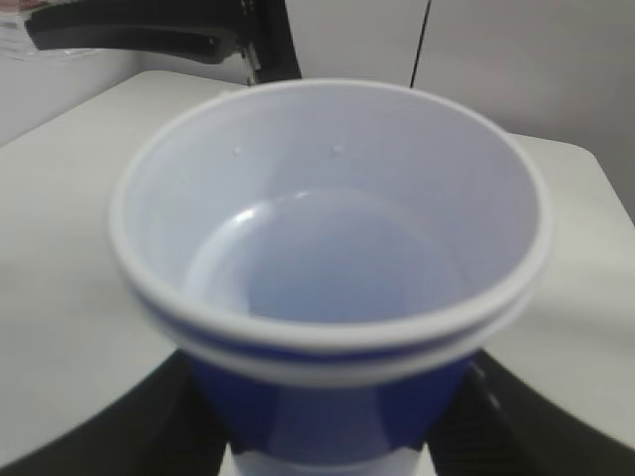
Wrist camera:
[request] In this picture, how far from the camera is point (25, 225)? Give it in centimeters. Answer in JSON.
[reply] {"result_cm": 37.2}
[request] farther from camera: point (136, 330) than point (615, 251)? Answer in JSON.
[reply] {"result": false}
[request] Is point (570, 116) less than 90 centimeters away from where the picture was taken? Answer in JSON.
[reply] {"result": true}
